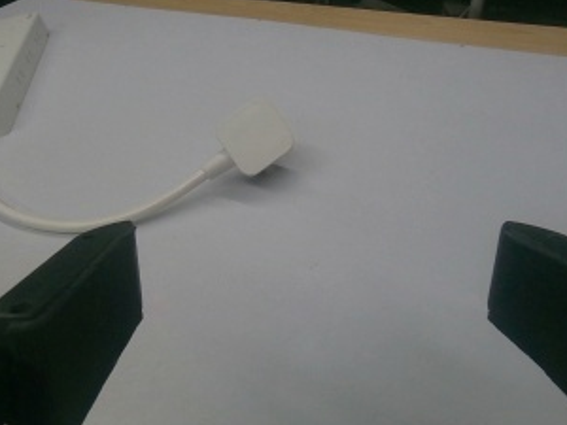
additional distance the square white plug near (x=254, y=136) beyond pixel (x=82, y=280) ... 6.8 inches
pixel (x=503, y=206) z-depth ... 9.1 inches
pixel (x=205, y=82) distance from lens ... 13.6 inches
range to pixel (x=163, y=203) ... 9.4 inches
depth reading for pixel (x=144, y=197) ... 10.1 inches
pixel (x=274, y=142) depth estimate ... 9.5 inches
